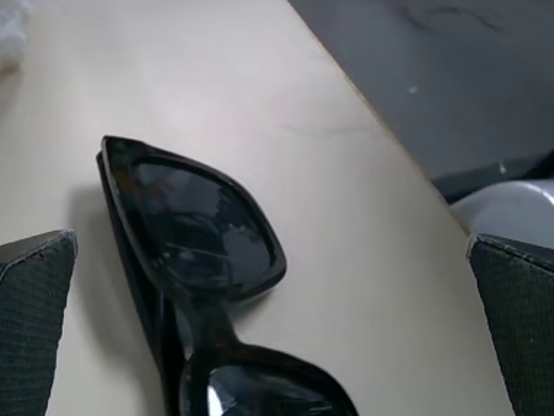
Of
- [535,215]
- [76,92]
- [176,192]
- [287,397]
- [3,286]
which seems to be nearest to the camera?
[3,286]

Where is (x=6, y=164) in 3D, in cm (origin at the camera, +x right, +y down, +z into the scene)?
(-9.5, -1.5, 19.3)

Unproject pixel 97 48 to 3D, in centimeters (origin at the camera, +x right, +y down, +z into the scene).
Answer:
(-7.8, -7.0, 24.2)

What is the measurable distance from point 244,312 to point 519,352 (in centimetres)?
9.8

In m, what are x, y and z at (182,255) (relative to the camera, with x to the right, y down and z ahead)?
(-0.027, 0.014, 0.164)

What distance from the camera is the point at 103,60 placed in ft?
0.780

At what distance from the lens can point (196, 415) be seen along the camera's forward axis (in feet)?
0.453

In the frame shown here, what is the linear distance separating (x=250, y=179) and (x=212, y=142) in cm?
2.2

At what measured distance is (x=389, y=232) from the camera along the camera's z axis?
20.8 cm

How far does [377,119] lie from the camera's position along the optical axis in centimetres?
24.9

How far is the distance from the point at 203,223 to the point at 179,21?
133 mm

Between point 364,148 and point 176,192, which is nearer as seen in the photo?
point 176,192

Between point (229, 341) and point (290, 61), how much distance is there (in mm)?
152

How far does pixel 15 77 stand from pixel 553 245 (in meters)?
0.308

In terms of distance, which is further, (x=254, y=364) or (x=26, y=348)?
(x=254, y=364)

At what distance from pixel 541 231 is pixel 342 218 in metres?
0.201

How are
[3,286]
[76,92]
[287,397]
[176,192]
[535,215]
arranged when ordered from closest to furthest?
[3,286] → [287,397] → [176,192] → [76,92] → [535,215]

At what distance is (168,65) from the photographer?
24.4 centimetres

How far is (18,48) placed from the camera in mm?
212

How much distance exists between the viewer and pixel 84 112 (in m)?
0.216

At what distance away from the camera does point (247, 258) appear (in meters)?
0.176

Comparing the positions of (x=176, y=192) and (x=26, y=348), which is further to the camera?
(x=176, y=192)

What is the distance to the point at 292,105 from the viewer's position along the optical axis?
0.797ft
